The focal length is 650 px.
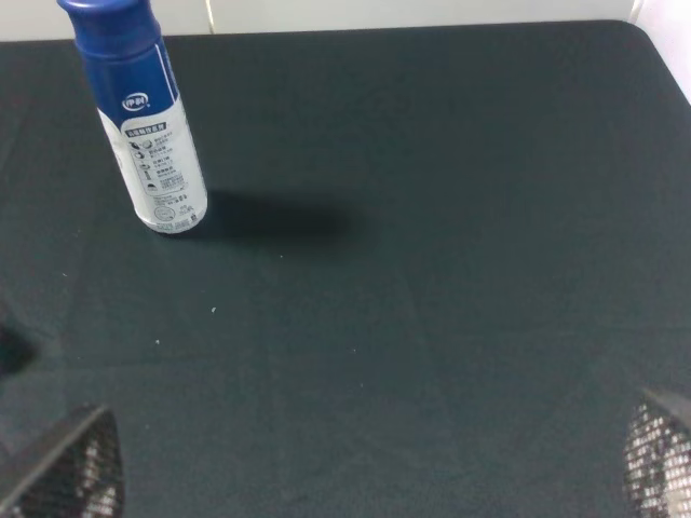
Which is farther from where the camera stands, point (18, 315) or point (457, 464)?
point (18, 315)

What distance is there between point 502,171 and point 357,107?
0.14 metres

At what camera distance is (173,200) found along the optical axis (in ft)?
1.43

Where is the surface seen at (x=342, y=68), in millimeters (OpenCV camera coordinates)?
(0, -176, 591)

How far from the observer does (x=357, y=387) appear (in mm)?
393

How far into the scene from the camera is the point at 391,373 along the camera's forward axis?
0.40 meters

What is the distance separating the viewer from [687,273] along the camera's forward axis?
44.1cm

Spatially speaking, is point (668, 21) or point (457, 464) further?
point (668, 21)

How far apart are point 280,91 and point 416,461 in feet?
1.14

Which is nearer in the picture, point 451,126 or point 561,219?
point 561,219

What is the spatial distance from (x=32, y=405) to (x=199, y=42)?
37.2cm

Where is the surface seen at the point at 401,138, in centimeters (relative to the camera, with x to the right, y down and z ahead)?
(4.7, -10.2, 53.1)

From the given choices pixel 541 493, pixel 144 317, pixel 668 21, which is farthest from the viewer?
pixel 668 21

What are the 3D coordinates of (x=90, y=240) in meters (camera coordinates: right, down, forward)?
(-0.180, -0.017, 0.466)

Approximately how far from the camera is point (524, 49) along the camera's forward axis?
1.986ft

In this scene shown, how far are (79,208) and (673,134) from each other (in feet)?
1.53

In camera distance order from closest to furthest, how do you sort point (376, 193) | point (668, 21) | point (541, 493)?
point (541, 493)
point (376, 193)
point (668, 21)

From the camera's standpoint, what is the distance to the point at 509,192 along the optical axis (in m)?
0.49

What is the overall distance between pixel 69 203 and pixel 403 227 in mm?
249

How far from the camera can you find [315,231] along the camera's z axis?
1.542 feet

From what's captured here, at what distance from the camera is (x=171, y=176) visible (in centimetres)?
42.1

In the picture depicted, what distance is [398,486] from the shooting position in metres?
0.36
